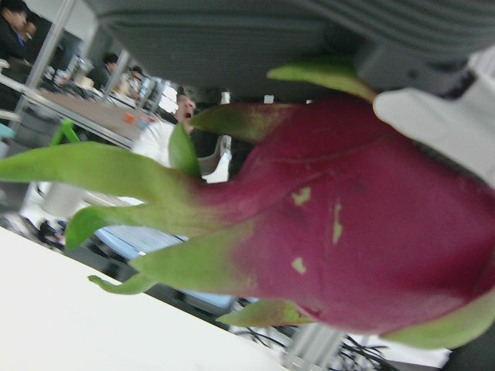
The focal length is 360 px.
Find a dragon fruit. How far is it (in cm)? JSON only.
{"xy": [339, 224], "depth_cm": 9.2}
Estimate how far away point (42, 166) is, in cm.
13.4
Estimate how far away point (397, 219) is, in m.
0.09
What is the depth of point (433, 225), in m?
0.09
